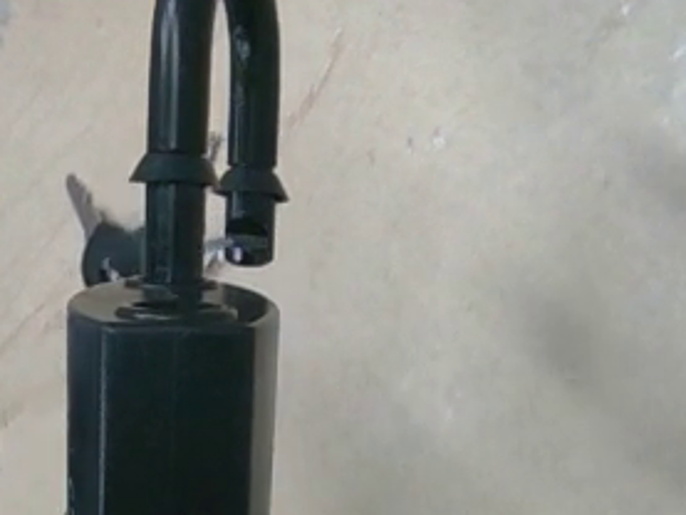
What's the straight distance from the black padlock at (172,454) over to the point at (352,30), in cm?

18.2 cm.

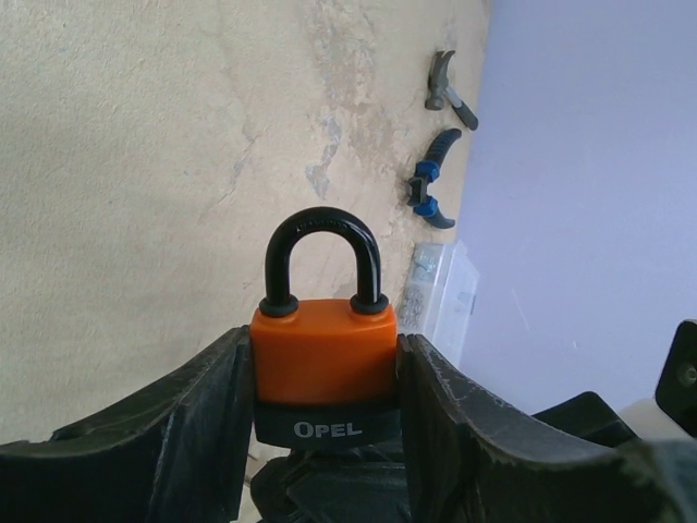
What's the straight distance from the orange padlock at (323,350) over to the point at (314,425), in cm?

2.3 cm.

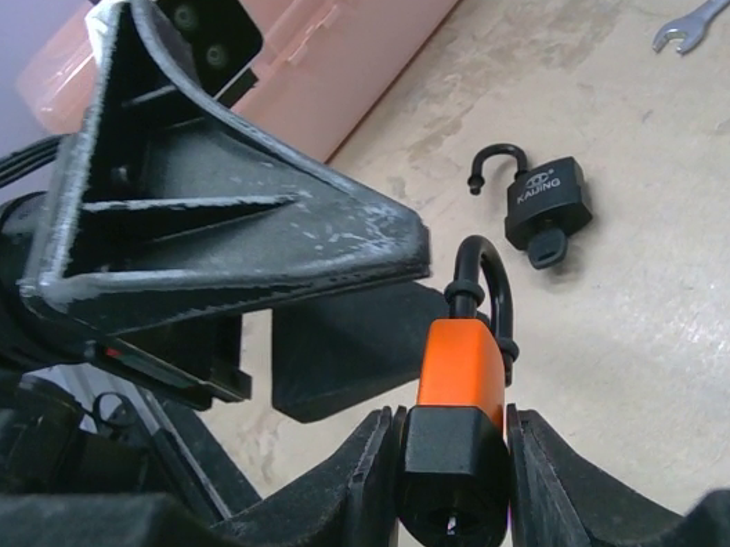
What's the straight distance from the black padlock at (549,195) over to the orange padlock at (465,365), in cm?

27.1 cm.

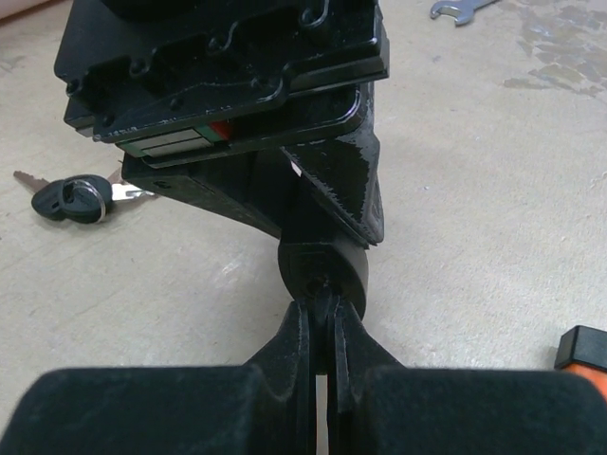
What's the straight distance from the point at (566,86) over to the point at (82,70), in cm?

31.0 cm.

